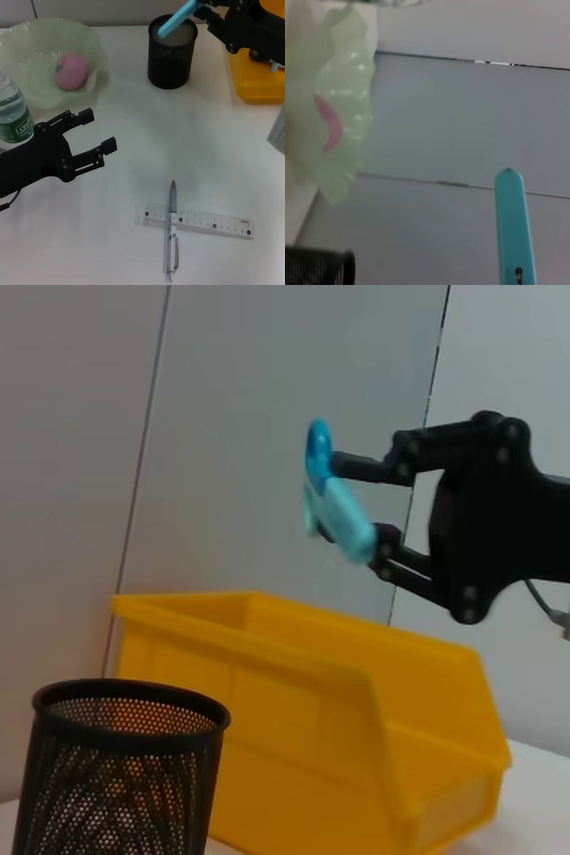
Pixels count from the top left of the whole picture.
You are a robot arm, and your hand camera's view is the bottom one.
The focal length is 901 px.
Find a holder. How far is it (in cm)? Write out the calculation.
Pixel: (119, 766)
Opposite edges: (26, 760), (214, 787)
Span in pixels = √((214 - 26)² + (787 - 760)²) = 190 px
Real span ≈ 7.6 cm
Distance from the camera = focal length × real span / span in pixels = 901 × 7.6 / 190 = 36.0 cm
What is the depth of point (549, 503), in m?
0.364
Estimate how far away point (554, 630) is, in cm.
86.1
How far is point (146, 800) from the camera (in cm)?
35.6
